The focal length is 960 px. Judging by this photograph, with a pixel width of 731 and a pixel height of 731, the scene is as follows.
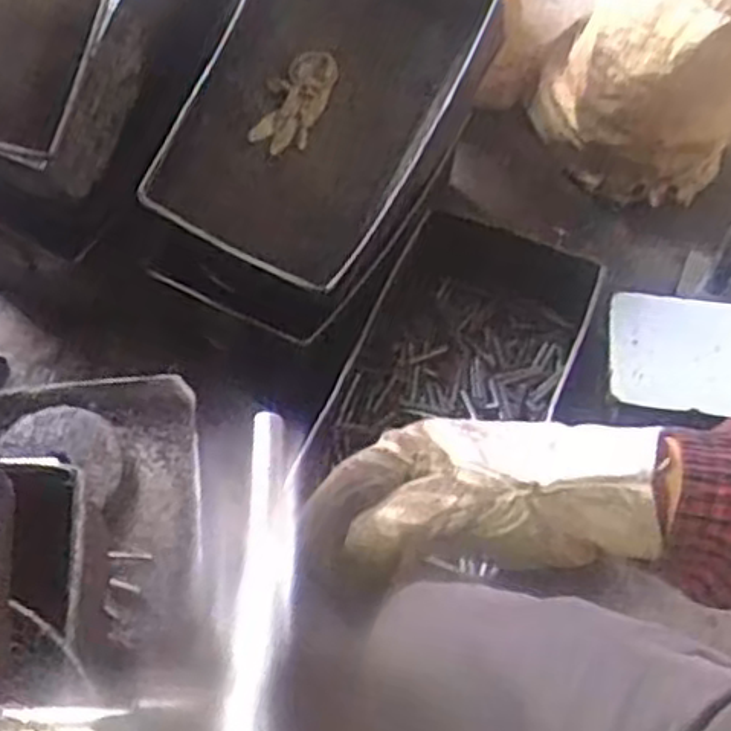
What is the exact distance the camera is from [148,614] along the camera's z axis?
98.6 centimetres

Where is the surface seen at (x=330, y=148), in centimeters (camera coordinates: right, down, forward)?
(-5.9, -35.5, 158.3)

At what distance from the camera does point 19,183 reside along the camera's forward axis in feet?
4.99

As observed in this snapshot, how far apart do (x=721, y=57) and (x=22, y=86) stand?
3.610 ft

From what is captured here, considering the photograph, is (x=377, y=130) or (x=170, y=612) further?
(x=377, y=130)

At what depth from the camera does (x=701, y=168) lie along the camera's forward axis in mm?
1819

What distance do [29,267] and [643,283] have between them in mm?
1025

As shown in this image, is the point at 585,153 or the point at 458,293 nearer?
the point at 458,293

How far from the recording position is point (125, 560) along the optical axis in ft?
3.28

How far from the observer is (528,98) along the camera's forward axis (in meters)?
2.05

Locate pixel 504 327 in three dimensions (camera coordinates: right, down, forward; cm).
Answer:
(23.4, -6.4, 165.6)

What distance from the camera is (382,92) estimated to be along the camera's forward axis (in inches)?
62.10

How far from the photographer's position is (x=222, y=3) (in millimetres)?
1919

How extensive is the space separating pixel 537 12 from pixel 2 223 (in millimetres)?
1201

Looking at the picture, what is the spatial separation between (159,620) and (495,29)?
1127 millimetres

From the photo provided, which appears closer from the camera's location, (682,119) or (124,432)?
(124,432)

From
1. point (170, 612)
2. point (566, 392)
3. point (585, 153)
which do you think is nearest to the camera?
point (170, 612)

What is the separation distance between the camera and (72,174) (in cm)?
149.7

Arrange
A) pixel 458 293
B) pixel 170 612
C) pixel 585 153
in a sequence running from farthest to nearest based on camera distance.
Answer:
pixel 585 153, pixel 458 293, pixel 170 612

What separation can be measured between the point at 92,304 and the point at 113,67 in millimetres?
399

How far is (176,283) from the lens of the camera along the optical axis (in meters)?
1.54

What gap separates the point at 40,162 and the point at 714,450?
1.18 meters

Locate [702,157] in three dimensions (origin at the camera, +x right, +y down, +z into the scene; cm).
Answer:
(60.4, -37.3, 178.7)
